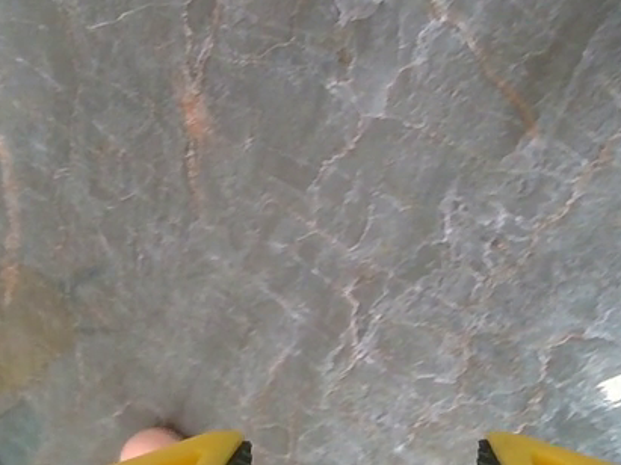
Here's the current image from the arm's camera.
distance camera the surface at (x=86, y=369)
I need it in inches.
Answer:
11.6
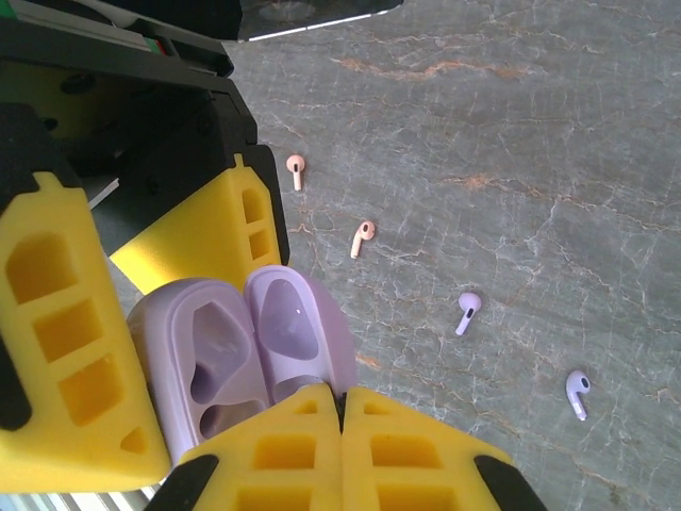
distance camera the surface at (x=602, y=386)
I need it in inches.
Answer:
11.1
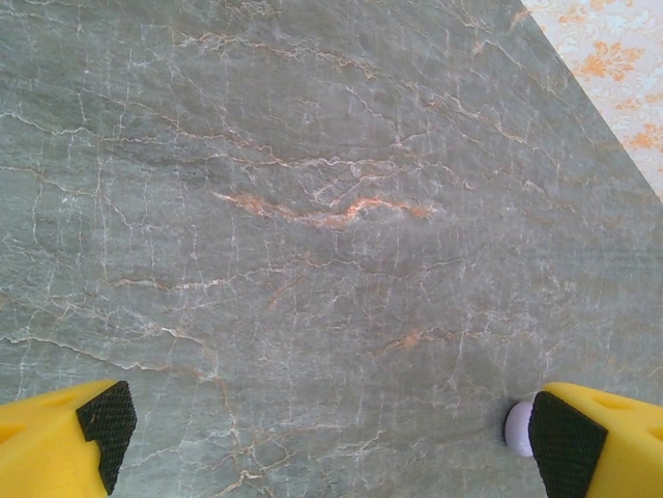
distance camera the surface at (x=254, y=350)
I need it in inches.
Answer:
9.6
